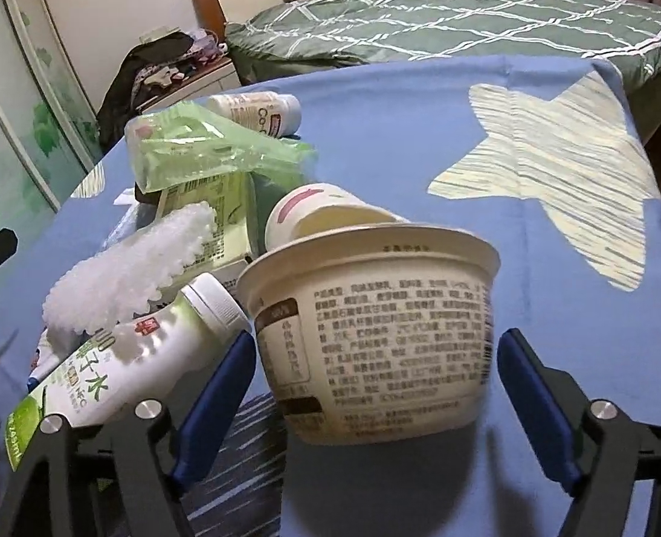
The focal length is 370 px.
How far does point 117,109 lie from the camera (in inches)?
67.35

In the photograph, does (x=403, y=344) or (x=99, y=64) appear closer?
(x=403, y=344)

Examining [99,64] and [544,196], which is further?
[99,64]

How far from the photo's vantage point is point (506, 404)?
0.432 ft

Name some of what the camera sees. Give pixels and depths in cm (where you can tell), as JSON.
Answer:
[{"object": "green plastic bag", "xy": [210, 152], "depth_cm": 20.2}, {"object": "carton", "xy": [210, 206]}, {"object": "white printed paper tub", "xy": [373, 327], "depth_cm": 8.8}, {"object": "green-label bottle", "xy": [125, 363], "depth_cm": 14.2}]

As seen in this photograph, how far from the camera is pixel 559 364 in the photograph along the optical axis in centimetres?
13.3

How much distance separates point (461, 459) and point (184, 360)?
123 mm

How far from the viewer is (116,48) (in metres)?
1.71

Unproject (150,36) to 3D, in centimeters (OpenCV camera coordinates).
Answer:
(-115.6, -136.3, 174.4)

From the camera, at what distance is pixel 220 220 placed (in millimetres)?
216

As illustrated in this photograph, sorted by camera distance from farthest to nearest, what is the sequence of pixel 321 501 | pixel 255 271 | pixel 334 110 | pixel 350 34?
pixel 350 34 → pixel 334 110 → pixel 321 501 → pixel 255 271

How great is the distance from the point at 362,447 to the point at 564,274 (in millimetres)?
127

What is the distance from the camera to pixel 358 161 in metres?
0.27

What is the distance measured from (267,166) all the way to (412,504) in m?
0.19

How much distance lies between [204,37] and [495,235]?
2.26 metres

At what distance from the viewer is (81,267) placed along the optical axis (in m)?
0.22

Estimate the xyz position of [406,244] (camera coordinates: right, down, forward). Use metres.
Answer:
(0.019, -0.006, 0.092)

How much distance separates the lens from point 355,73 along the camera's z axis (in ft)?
1.16
